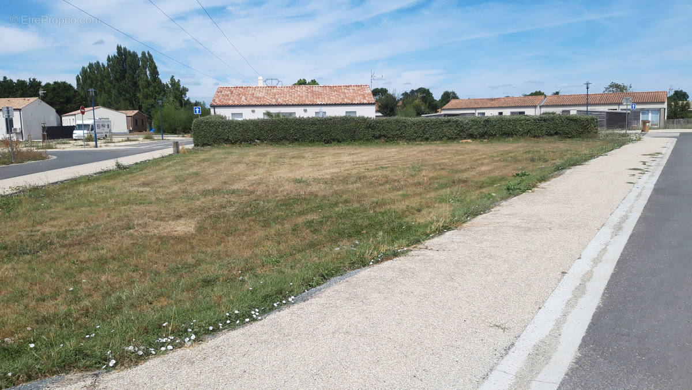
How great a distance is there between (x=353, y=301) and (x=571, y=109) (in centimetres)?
6685

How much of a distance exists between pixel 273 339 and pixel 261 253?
10.3 ft

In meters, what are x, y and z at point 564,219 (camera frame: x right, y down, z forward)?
(3.48, 0.39, 7.96)

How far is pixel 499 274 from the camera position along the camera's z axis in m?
5.37

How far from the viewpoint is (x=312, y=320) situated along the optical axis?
427 cm

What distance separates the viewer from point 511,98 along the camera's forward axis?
236 ft

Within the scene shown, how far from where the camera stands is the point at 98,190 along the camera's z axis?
13789 mm

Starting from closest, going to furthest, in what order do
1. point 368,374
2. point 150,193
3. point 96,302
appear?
point 368,374 < point 96,302 < point 150,193

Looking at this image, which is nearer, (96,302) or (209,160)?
(96,302)

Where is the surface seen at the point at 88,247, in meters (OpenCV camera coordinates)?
(-3.93, 0.80, 7.64)

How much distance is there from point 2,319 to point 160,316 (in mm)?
1710

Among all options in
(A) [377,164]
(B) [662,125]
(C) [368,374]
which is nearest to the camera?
(C) [368,374]

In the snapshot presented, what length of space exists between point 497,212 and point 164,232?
5746mm

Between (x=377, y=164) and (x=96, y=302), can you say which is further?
(x=377, y=164)

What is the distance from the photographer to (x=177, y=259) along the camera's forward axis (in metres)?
6.91

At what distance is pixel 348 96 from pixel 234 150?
19.2m

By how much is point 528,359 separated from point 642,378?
0.70 metres

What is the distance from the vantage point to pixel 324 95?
151 ft

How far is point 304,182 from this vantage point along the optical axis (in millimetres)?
14195

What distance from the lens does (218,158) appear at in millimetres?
23641

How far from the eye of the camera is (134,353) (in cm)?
375

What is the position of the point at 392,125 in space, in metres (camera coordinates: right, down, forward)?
(3.03, -4.46, 32.28)

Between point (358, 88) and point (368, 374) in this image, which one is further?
point (358, 88)
